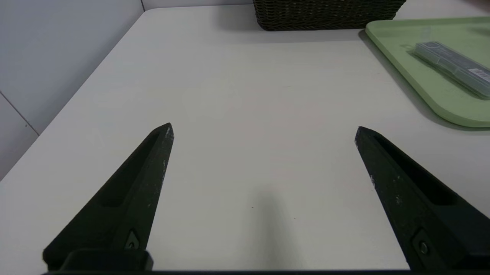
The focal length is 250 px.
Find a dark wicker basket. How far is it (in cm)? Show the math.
Pixel: (283, 14)
Edge pixels: (255, 15), (394, 15)
Apparent size = 394 - 255 = 139 px
True size ≈ 23.5 cm
Distance from the camera = focal length · true size / apparent size = 250 · 23.5 / 139 = 42.3 cm
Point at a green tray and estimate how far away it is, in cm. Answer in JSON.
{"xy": [461, 33], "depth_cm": 40.1}
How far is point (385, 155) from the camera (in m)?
0.097
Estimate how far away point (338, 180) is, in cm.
20.9
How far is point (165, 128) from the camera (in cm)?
11.4
